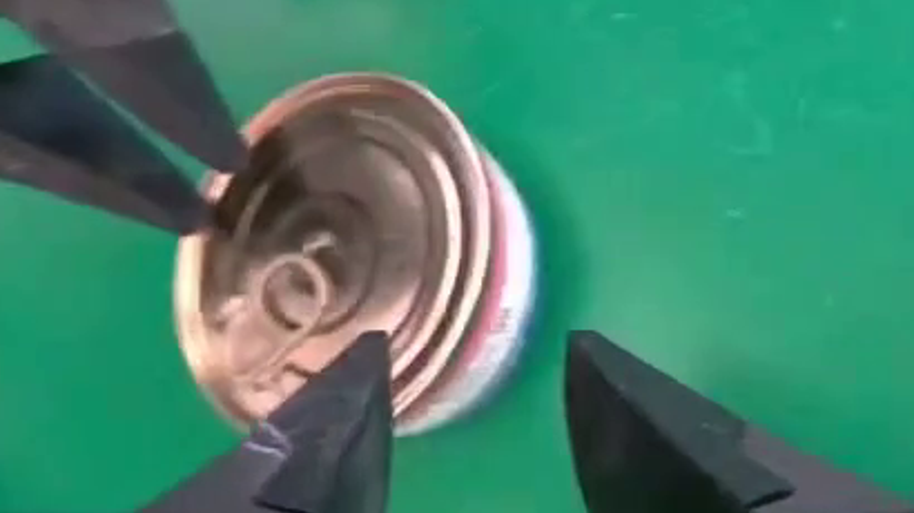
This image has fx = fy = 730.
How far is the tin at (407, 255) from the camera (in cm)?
17.8
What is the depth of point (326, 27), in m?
0.238
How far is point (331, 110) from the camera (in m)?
0.168
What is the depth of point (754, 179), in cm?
16.3
